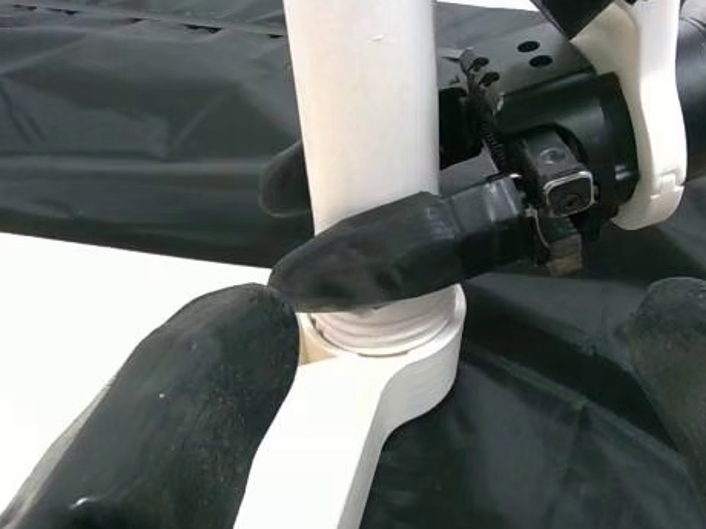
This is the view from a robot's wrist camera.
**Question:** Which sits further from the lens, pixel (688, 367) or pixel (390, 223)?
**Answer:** pixel (390, 223)

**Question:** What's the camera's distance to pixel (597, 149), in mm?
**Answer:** 161

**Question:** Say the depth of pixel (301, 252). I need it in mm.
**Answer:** 179

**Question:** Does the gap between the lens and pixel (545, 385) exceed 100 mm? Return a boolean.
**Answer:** True

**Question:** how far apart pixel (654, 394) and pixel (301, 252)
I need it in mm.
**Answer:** 109

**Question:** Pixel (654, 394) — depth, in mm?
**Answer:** 92

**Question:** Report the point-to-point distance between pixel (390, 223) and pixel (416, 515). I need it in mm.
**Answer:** 100

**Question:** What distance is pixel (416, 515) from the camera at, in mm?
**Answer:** 200

